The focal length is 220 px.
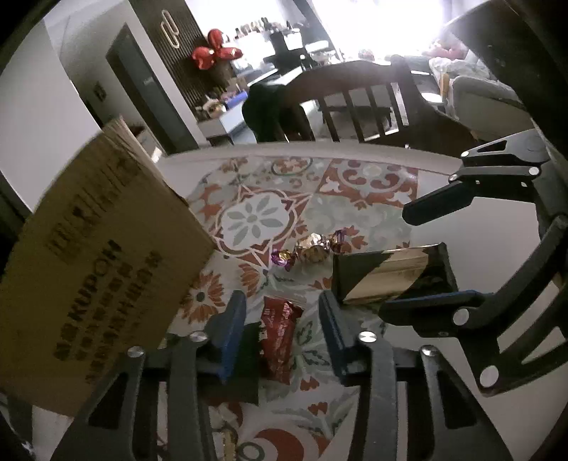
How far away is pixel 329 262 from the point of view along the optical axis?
16.1cm

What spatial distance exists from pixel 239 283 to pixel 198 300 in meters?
0.044

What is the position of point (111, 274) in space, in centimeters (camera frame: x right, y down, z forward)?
(-11.7, 2.3, 11.5)

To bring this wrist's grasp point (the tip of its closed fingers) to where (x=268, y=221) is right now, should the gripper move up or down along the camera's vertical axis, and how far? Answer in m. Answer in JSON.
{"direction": "up", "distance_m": 0.054}

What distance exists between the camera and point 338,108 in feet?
5.165

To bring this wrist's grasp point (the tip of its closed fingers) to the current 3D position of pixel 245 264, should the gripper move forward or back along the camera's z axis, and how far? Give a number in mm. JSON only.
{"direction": "forward", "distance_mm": 54}

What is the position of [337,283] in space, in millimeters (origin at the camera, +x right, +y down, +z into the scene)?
(37, 29, 140)

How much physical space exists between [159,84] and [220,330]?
2.819 metres

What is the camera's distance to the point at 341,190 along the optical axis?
201 millimetres

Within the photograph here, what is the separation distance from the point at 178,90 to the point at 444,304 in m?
2.579

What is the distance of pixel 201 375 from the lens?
2.40 inches

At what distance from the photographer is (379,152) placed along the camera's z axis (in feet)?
0.711

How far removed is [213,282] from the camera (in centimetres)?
18.6

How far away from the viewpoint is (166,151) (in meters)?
2.865

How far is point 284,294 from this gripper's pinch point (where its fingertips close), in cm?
2.8

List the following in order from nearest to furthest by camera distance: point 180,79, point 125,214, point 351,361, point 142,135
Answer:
1. point 351,361
2. point 125,214
3. point 180,79
4. point 142,135

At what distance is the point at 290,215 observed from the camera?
20.3cm

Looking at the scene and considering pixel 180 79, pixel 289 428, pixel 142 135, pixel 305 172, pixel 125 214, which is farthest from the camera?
pixel 142 135

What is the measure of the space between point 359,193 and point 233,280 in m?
0.138

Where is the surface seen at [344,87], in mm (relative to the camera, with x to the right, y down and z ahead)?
(125, -304, 339)

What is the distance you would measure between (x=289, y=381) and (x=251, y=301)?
0.067m

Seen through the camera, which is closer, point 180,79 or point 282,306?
point 282,306

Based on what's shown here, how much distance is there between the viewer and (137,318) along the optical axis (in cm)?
13.8

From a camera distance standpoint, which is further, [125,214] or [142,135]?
[142,135]

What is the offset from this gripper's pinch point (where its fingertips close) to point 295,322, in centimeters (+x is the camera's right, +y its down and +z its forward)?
(1.0, 2.1, 1.1)

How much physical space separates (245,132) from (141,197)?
244.4 centimetres
